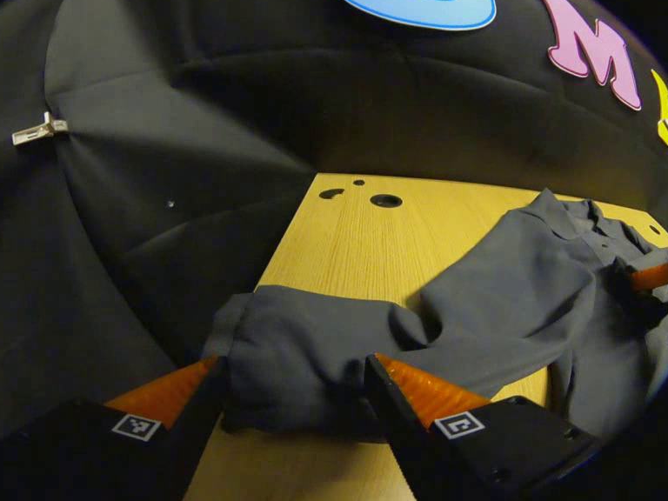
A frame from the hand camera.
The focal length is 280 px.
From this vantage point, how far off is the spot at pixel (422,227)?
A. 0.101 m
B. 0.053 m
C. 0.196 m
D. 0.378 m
D

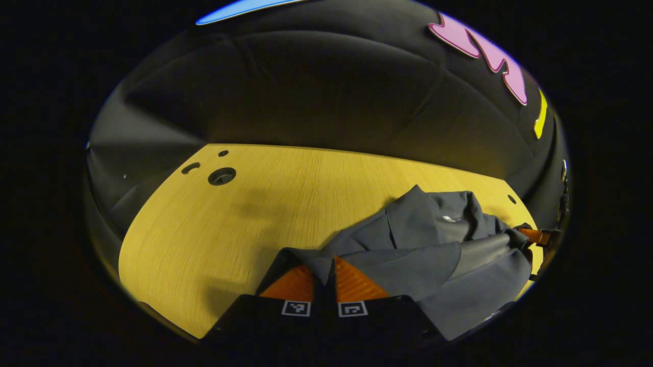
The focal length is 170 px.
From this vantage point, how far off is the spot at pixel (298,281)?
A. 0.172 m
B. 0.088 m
B

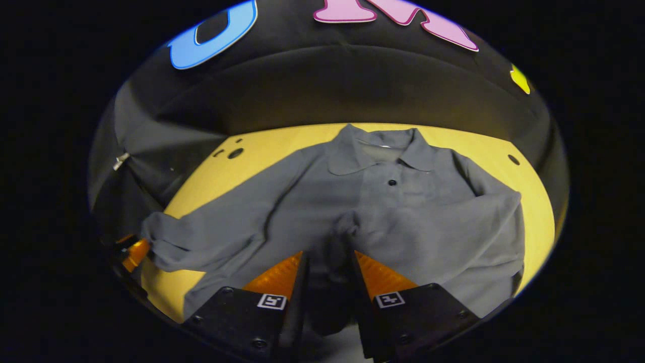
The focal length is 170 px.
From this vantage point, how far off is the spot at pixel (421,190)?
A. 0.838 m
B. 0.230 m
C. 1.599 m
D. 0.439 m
B

